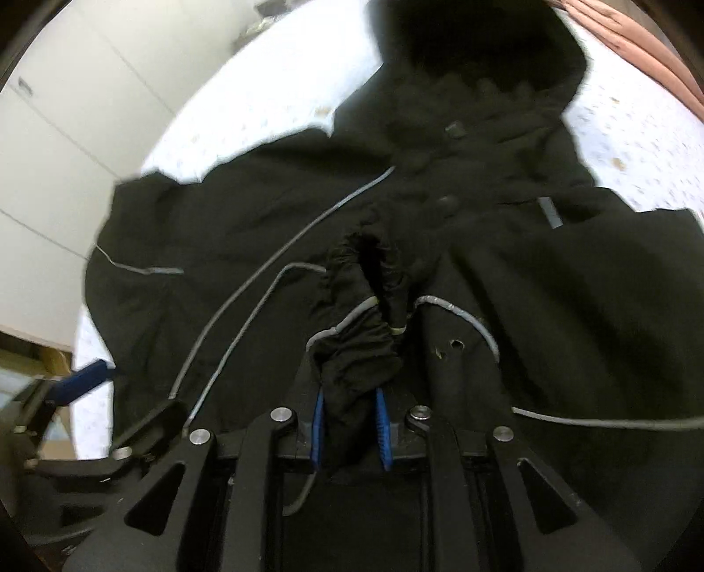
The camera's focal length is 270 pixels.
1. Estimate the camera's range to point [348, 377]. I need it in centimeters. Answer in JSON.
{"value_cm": 9.4}
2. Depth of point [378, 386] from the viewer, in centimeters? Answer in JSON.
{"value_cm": 9.3}
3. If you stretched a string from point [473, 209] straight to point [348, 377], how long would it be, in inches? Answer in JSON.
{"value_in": 5.8}
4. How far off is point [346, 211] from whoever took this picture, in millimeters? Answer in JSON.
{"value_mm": 192}
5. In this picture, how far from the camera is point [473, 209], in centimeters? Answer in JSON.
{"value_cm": 17.1}
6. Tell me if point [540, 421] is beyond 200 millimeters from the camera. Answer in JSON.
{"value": false}
